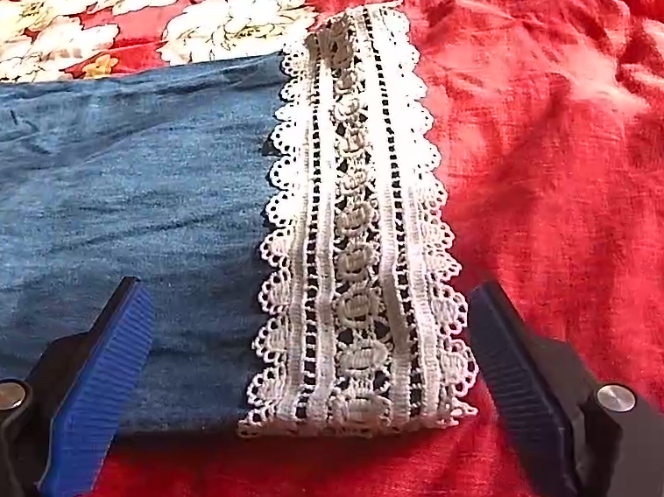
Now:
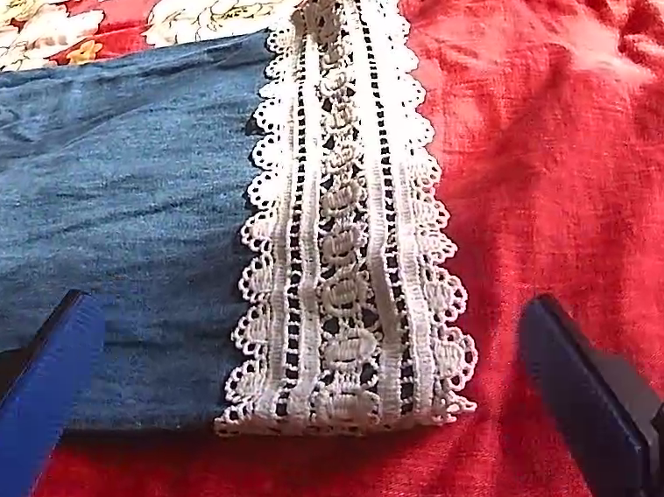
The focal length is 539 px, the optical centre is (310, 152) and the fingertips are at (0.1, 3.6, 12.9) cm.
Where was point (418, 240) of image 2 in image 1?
[426, 259]
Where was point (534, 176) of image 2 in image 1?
[533, 200]
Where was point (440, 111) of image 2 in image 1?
[446, 137]
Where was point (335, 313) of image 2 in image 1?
[349, 325]
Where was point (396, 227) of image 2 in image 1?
[405, 247]
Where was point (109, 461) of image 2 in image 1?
[133, 463]
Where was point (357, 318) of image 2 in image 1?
[370, 330]
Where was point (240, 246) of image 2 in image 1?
[259, 262]
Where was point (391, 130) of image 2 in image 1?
[401, 155]
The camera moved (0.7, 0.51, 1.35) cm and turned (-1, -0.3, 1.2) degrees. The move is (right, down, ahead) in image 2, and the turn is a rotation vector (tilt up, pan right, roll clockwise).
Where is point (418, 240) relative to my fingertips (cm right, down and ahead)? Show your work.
Match in image 1: (426, 259)
Lens distortion: small
Corrected for the turn = (426, 259) rotated by (1, 0.3, -1.2) degrees = (431, 247)
Parallax in x = 431 − 418 = 13 px
Pixels from centre = 431 − 310 = 121 px
Depth = (focal length × move right − pixels from centre × move ahead) / parallax = (539 × 0.7 − 121 × 1.35) / 13 = (377.3 − 163.35) / 13 = 213.95 / 13 = 16.5 cm
Right of the camera = (x − centre x) × depth / focal length = (418 − 310) × 16.5 / 539 = 3.3 cm
Down from the camera = (y − centre y) × depth / focal length = (240 − 152) × 16.5 / 539 = 2.7 cm
Offset = (right, down, depth) − fingertips = (3.3, 2.7, 16.5) − (0.1, 3.6, 12.9) = (3.2, -0.9, 3.6) cm
Is that point where the fingertips would close? no
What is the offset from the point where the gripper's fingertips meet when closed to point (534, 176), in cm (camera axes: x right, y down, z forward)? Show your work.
Match in image 1: (533, 200)
Lens distortion: too large to triangulate
Depth by eye ≈ 17.9 cm
Right of the camera ≈ 8.0 cm
Down from the camera ≈ 0.8 cm
Offset = (right, down, depth) − fingertips = (8.0, 0.8, 17.9) − (0.1, 3.6, 12.9) = (7.9, -2.8, 5.0) cm
Is that point where the fingertips would close? no
